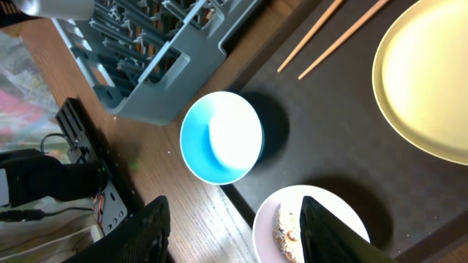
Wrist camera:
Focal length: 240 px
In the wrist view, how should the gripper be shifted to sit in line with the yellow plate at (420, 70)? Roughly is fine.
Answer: Jog 20 centimeters to the right and 2 centimeters up.
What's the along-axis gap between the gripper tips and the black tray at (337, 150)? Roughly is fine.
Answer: Approx. 18 centimeters.
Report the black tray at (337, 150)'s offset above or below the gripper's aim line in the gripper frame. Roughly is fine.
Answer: The up/down move of the end effector in its own frame that lines it up with the black tray at (337, 150) is 7 centimeters down.
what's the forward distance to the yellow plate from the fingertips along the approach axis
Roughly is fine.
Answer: Close to 19 centimeters.
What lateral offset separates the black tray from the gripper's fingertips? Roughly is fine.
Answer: Should be 13 centimeters to the right.
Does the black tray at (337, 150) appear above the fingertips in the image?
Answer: Yes.
